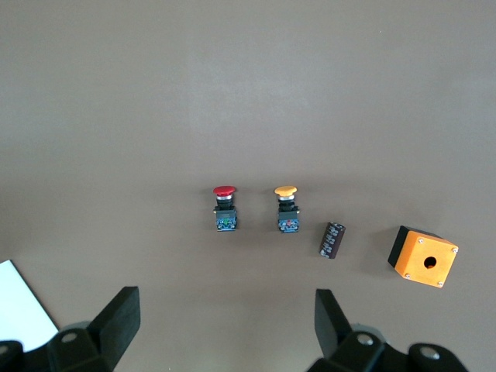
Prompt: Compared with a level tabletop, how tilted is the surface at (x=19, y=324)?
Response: Approx. 73°.

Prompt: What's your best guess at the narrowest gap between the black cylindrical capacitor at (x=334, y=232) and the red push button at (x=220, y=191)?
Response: Approx. 18 cm.

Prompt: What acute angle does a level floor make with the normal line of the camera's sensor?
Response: Approx. 79°.

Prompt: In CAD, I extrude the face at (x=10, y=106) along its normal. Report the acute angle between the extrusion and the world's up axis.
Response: Approx. 0°.

